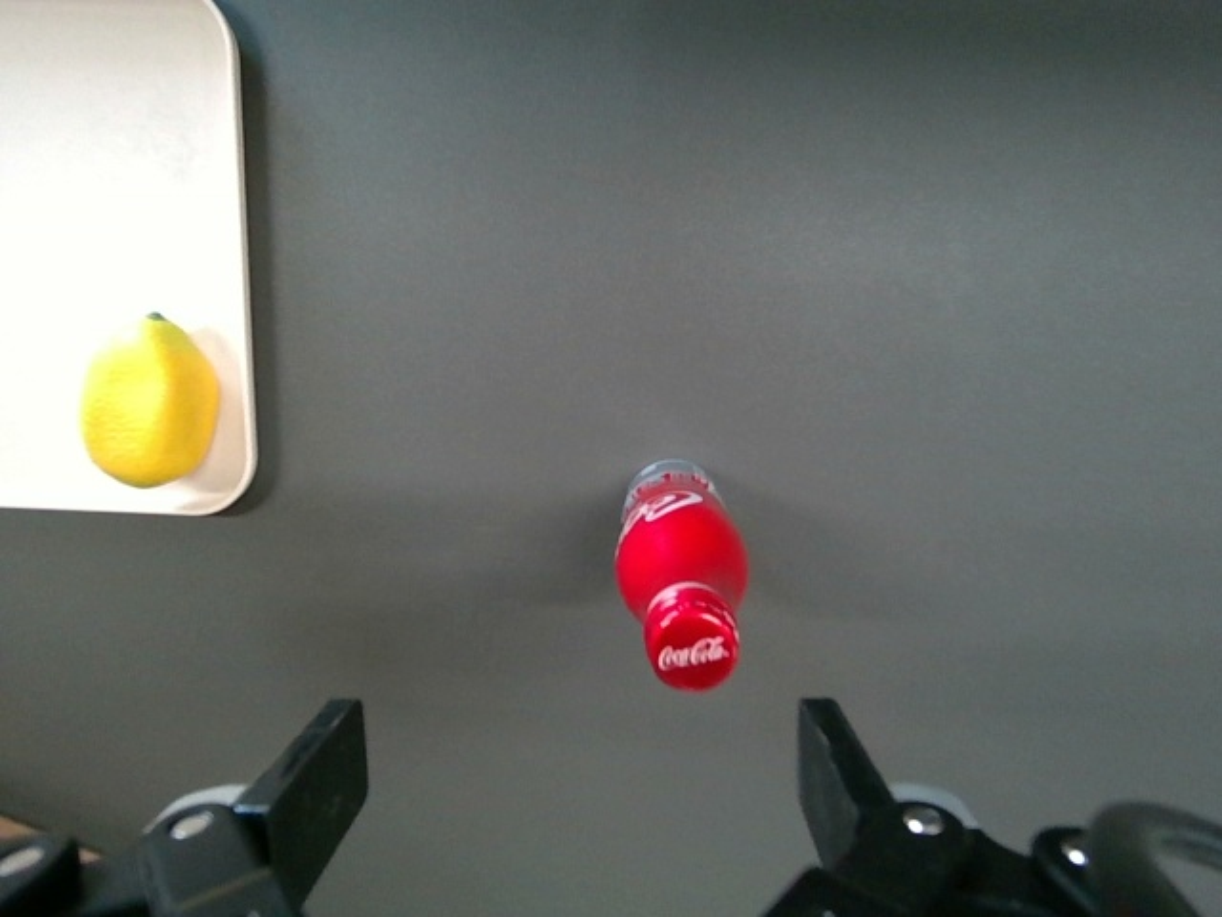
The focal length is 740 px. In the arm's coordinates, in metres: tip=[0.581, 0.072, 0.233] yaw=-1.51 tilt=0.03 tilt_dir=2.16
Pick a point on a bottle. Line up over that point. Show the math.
Bottle: at (682, 568)
Going straight down, the gripper lands at: (614, 497)
Error right in the picture ≈ 0.028 m
Error up in the picture ≈ 0.003 m
Picture right, in the arm's axes = (cos(yaw), sin(yaw)) = (cos(-1.51), sin(-1.51)) = (0.061, -0.998)
Picture up, in the arm's axes = (-sin(yaw), cos(yaw)) = (0.998, 0.061)
Move = error right * picture right + error up * picture up = 0.028 * (0.061, -0.998) + 0.003 * (0.998, 0.061) = (0.005, -0.028) m
Target = tip + move = (0.581, 0.072) + (0.005, -0.028) = (0.586, 0.044) m
Length of the move = sqrt(0.005^2 + (-0.028)^2) = 0.028 m
Lined up before moving (within 0.02 m)? 0.028 >= 0.02, so no
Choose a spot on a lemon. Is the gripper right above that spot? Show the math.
Lemon: at (147, 402)
Going straight down, the gripper lands at: (614, 497)
Error right in the picture ≈ -0.217 m
Error up in the picture ≈ 0.056 m
Picture right, in the arm's axes = (cos(yaw), sin(yaw)) = (cos(-1.51), sin(-1.51)) = (0.061, -0.998)
Picture up, in the arm's axes = (-sin(yaw), cos(yaw)) = (0.998, 0.061)
Move = error right * picture right + error up * picture up = -0.217 * (0.061, -0.998) + 0.056 * (0.998, 0.061) = (0.043, 0.220) m
Target = tip + move = (0.581, 0.072) + (0.043, 0.220) = (0.624, 0.292) m
Length of the move = sqrt(0.043^2 + 0.220^2) = 0.224 m
Lined up (within 0.02 m)? 0.224 >= 0.02, so no
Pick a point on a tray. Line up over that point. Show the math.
Tray: at (233, 289)
Going straight down, the gripper lands at: (614, 497)
Error right in the picture ≈ -0.194 m
Error up in the picture ≈ 0.111 m
Picture right, in the arm's axes = (cos(yaw), sin(yaw)) = (cos(-1.51), sin(-1.51)) = (0.061, -0.998)
Picture up, in the arm's axes = (-sin(yaw), cos(yaw)) = (0.998, 0.061)
Move = error right * picture right + error up * picture up = -0.194 * (0.061, -0.998) + 0.111 * (0.998, 0.061) = (0.099, 0.200) m
Target = tip + move = (0.581, 0.072) + (0.099, 0.200) = (0.680, 0.272) m
Length of the move = sqrt(0.099^2 + 0.200^2) = 0.223 m
Lined up before moving (within 0.02 m)? 0.223 >= 0.02, so no
